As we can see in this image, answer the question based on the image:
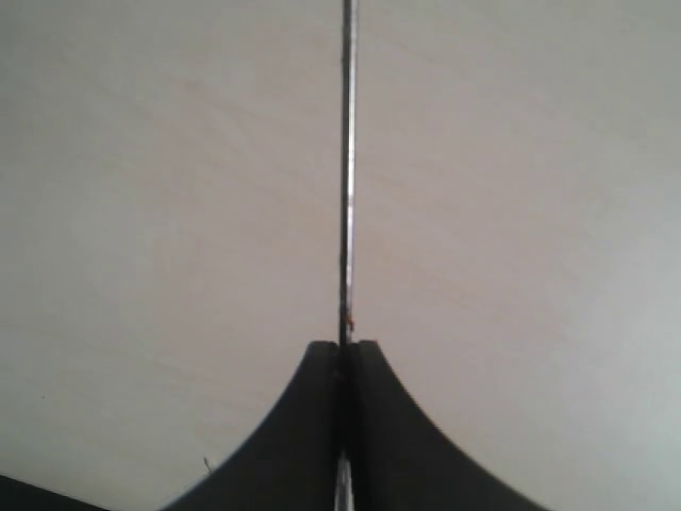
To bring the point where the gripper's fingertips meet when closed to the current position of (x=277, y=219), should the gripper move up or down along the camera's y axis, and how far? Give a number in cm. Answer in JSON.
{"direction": "up", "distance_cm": 4.1}

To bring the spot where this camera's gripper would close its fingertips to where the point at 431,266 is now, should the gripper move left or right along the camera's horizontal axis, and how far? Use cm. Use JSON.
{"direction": "right", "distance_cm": 4.3}

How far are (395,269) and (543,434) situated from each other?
0.117 metres

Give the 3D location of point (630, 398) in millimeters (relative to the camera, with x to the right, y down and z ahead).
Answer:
(150, 84, 272)

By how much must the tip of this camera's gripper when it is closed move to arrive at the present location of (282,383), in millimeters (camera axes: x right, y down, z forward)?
(-29, 39, 136)

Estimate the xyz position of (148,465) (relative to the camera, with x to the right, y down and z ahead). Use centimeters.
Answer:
(-9.2, 11.2, 25.7)

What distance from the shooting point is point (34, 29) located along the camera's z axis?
8.75 inches

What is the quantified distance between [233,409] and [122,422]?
0.052 metres

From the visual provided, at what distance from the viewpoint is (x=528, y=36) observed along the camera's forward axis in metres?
0.238

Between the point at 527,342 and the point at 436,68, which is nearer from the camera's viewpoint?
the point at 436,68

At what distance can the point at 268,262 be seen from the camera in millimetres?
245

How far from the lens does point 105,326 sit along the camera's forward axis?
0.803 feet

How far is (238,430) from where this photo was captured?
25.8 centimetres

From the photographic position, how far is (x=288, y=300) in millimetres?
249

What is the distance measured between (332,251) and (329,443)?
0.560 feet

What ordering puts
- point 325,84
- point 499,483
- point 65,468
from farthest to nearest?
point 65,468, point 325,84, point 499,483

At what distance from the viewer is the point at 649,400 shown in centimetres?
27.3

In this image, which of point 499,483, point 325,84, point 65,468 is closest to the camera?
point 499,483

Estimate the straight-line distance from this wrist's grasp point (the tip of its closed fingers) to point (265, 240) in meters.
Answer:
0.132

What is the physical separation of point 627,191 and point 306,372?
8.51 inches

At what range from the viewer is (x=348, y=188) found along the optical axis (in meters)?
0.242

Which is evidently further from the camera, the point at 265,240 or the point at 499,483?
the point at 265,240

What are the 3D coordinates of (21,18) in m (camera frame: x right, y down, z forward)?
(-0.133, -0.091, 0.221)

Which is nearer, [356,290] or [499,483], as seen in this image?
[499,483]

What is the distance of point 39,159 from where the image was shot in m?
0.231

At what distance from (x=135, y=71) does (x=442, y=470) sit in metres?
0.213

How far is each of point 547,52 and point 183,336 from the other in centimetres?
21.3
